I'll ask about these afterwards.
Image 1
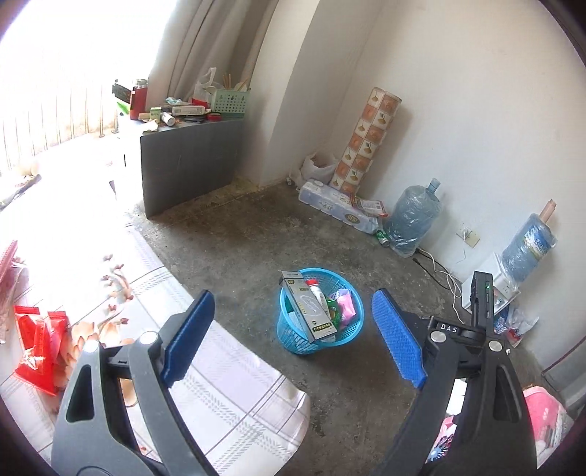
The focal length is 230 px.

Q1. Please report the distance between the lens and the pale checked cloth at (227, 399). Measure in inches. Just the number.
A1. 6.3

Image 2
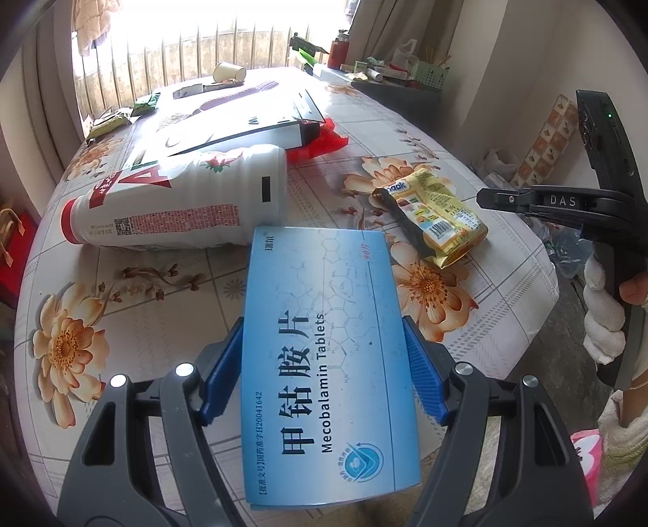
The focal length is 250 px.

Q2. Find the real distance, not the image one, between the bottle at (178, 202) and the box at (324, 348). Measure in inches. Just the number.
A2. 4.2

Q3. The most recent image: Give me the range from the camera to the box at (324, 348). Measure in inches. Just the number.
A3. 3.6

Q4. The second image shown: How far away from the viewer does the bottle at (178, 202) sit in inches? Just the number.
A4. 4.6

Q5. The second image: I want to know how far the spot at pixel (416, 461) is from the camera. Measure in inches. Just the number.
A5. 2.5

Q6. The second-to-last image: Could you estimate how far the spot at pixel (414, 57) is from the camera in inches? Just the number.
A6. 36.4

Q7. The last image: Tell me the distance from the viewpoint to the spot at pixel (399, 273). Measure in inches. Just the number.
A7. 6.9

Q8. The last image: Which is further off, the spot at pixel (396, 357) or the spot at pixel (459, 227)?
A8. spot at pixel (459, 227)

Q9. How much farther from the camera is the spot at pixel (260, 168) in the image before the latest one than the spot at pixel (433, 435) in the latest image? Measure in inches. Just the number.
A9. 44.4

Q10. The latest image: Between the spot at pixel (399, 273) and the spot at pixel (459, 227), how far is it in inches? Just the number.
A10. 2.4

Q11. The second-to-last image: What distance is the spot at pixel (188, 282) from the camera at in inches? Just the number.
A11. 29.2

